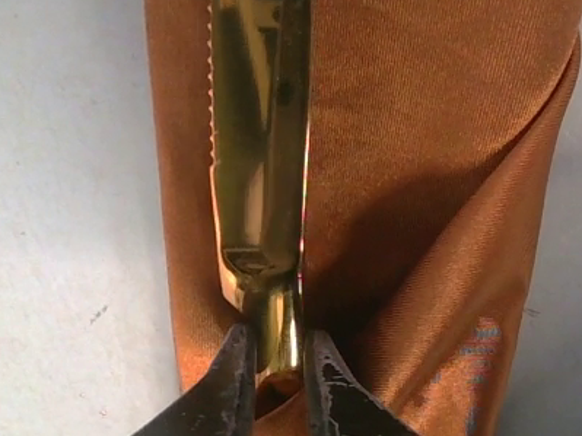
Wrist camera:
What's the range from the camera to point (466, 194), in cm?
14.4 cm, roughly.

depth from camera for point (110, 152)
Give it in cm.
It's roughly 15.4 cm from the lens.

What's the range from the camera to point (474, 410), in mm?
Somewhere near 159 mm.

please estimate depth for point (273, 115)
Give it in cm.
I'd estimate 13.4 cm.

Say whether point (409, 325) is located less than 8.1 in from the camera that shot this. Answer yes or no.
yes

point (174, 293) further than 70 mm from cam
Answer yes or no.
yes

